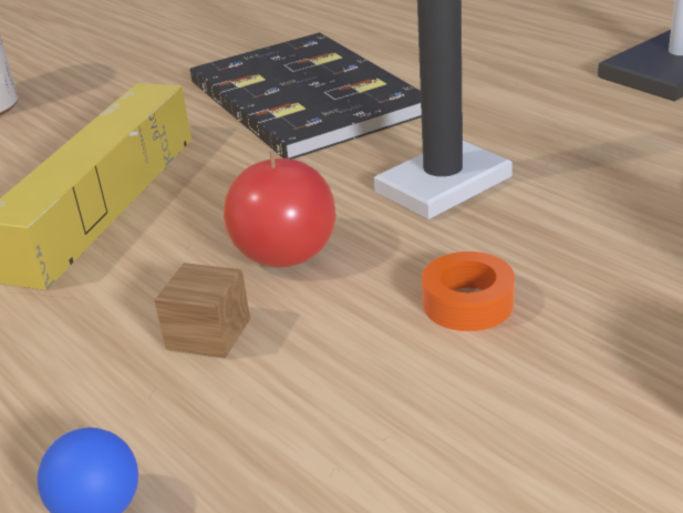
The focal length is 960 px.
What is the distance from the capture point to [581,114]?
2.447ft

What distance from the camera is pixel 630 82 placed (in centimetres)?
77.5

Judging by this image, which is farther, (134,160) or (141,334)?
(134,160)

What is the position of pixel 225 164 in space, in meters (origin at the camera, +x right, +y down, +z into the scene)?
(-0.088, -0.069, 0.725)

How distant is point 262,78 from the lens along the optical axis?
0.825 meters

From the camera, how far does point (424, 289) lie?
538 millimetres

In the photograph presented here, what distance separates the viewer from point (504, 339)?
0.522 meters

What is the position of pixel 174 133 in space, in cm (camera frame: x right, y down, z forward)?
(-12.8, -9.4, 73.5)

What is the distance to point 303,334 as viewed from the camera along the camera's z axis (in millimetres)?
541

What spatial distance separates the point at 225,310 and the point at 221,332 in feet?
0.040

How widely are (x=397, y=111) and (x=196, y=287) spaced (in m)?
0.292

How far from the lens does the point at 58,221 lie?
1.977ft

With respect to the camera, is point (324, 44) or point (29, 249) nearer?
point (29, 249)

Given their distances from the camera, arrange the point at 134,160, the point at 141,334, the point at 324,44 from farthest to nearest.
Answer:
1. the point at 324,44
2. the point at 134,160
3. the point at 141,334

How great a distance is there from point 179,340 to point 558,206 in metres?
0.267

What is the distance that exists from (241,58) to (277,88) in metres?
0.083

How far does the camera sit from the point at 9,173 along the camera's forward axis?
74.2 centimetres
